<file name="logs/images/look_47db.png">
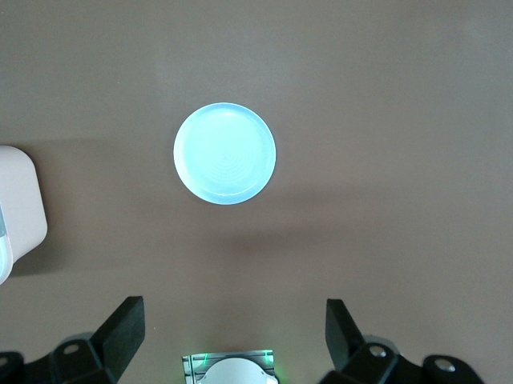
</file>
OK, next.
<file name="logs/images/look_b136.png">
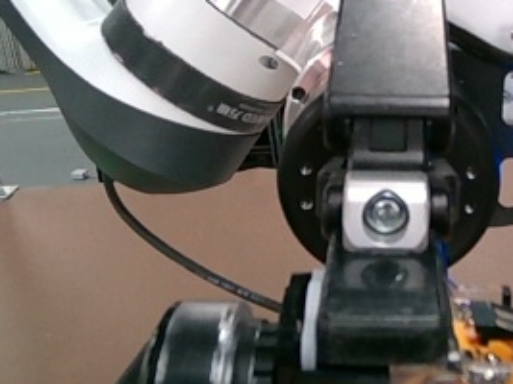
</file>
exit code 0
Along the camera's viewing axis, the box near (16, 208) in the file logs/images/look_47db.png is 0.490 metres out.
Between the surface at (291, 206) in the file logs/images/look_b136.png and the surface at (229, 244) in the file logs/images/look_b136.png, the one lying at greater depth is the surface at (229, 244) in the file logs/images/look_b136.png.
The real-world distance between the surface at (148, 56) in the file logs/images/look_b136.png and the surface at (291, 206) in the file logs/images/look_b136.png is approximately 0.109 metres.
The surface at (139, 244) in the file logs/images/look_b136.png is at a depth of 1.150 metres.
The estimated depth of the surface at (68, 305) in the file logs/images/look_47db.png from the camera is 0.637 metres.
